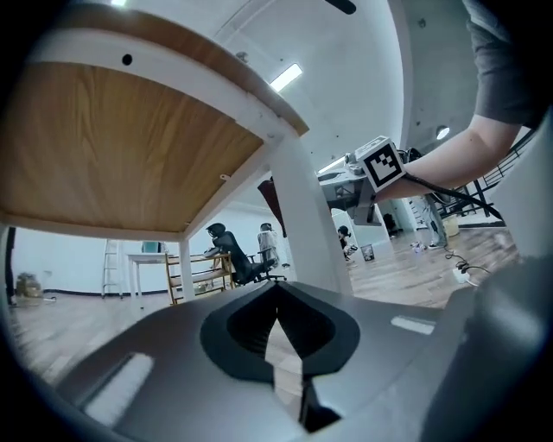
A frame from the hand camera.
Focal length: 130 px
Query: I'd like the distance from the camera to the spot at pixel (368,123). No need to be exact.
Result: 314 centimetres.
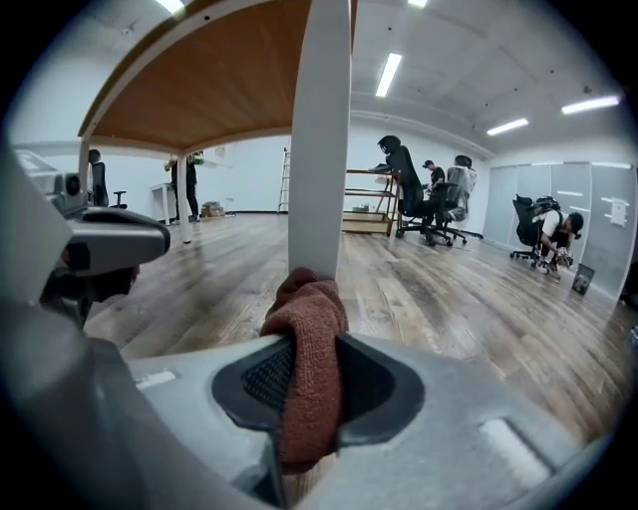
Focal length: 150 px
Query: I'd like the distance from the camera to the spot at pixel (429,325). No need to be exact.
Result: 32 centimetres.
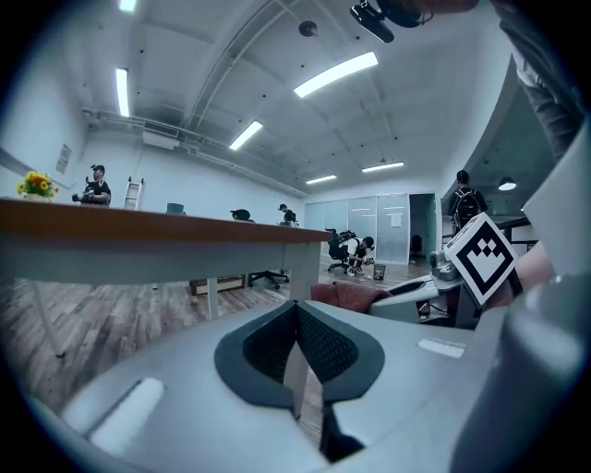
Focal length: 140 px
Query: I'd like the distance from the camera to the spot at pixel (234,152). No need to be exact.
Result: 368 centimetres.
